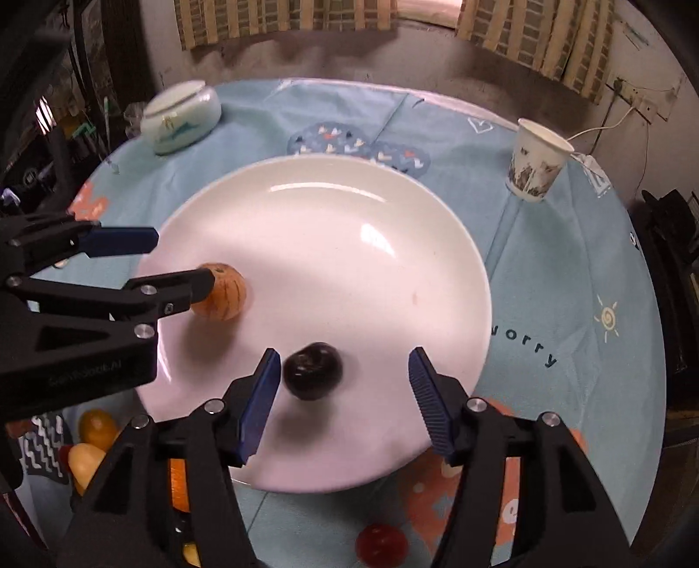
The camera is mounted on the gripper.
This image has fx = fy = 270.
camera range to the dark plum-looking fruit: 5 inches.
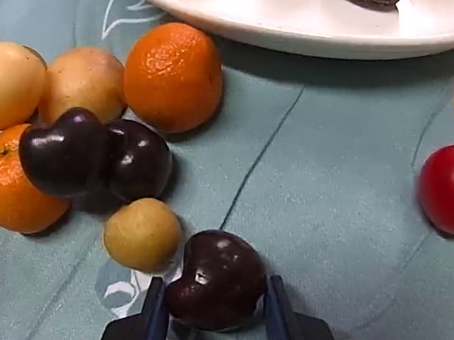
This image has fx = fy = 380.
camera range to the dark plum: 4 inches.
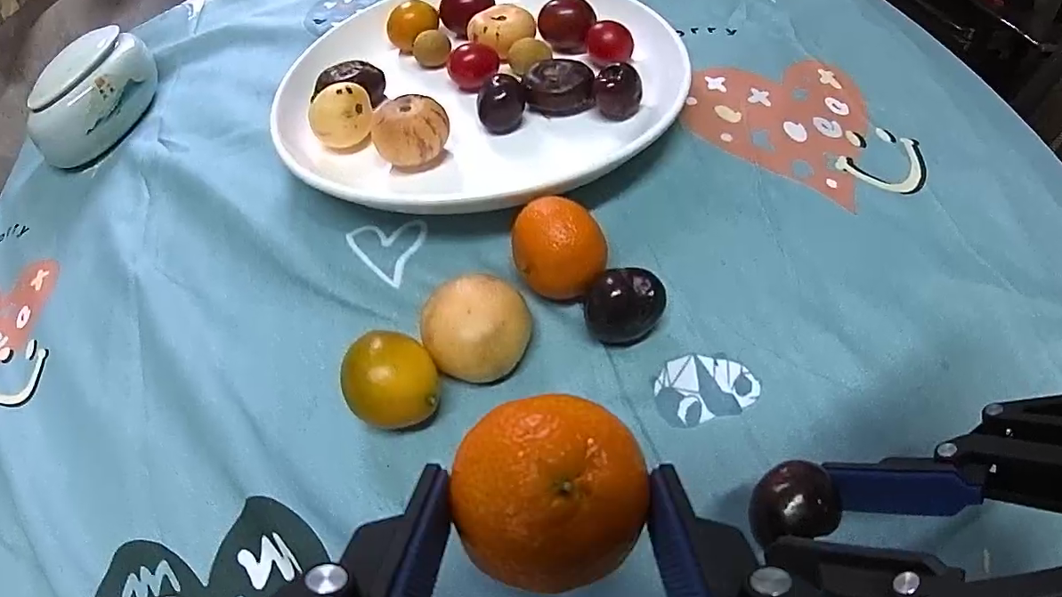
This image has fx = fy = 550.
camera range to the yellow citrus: 8 inches.
